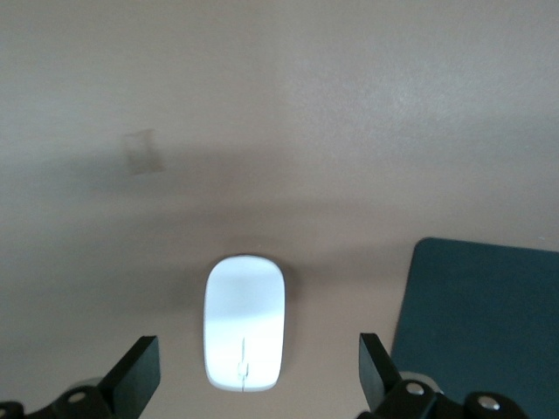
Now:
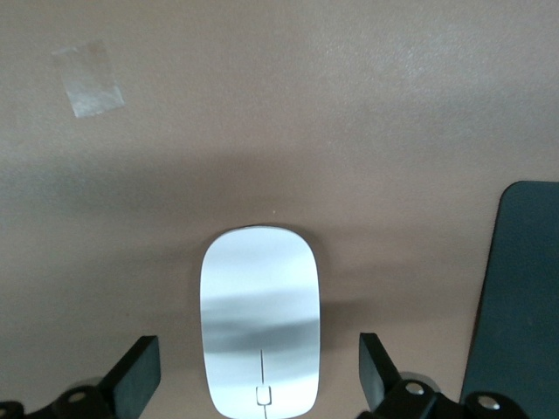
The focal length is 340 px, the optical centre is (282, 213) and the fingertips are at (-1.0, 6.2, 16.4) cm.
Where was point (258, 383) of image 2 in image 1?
[240, 360]
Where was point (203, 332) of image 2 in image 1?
[204, 325]
